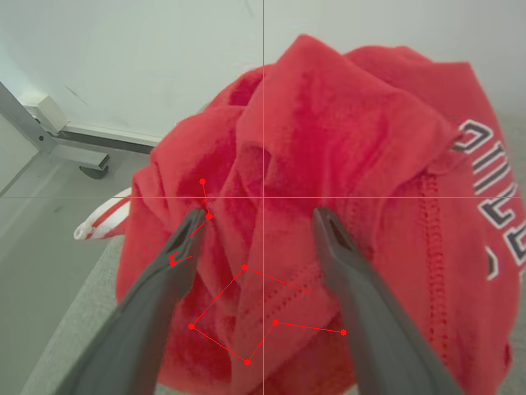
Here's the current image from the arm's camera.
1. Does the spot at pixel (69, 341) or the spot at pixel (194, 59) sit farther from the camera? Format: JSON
{"answer": "spot at pixel (194, 59)"}
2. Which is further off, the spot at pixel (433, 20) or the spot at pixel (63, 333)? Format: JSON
{"answer": "spot at pixel (433, 20)"}
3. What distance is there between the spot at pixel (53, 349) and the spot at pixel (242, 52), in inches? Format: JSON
{"answer_in": 16.4}
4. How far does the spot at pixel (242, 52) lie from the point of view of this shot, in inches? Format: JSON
{"answer_in": 15.9}
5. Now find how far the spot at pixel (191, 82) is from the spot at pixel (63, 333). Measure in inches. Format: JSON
{"answer_in": 16.4}
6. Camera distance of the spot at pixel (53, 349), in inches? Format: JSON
{"answer_in": 6.4}
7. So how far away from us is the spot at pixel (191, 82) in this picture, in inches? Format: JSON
{"answer_in": 18.4}
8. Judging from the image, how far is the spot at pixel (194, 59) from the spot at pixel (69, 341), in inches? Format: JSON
{"answer_in": 16.5}
